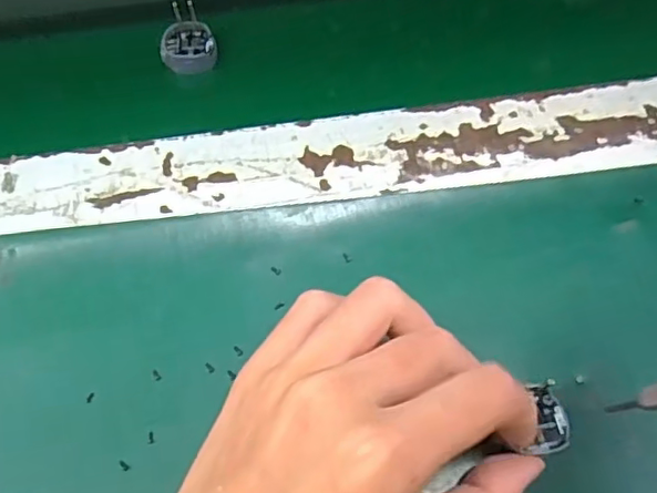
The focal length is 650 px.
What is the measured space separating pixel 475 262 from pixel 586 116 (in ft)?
0.314

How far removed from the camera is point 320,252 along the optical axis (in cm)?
28.5

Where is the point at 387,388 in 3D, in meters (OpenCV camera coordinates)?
(0.017, 0.042, 0.193)

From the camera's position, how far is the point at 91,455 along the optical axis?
0.795 ft

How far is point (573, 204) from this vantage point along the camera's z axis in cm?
30.2

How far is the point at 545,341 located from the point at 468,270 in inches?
1.65

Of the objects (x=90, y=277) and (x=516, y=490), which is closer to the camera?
(x=516, y=490)

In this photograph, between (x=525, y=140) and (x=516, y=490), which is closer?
(x=516, y=490)

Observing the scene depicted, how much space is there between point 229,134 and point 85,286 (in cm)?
10.2

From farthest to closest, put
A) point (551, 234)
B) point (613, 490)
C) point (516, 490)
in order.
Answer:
point (551, 234) > point (613, 490) > point (516, 490)

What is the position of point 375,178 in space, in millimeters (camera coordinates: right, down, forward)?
(20, -31, 303)

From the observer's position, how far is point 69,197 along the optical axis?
0.970ft

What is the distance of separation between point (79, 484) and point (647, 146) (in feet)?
0.937

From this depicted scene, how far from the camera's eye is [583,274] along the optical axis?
0.942 feet

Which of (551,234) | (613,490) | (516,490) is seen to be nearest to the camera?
(516,490)

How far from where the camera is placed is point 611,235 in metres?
0.294

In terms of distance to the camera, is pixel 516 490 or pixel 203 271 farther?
pixel 203 271

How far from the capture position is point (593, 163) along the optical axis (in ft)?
1.015

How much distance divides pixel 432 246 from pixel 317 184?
5.9 centimetres

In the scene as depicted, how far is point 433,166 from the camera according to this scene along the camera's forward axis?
0.307m

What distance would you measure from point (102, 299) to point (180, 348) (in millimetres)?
40

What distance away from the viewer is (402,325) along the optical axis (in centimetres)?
22.0

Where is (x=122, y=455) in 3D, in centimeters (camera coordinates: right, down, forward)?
(-8.0, 8.1, 24.3)
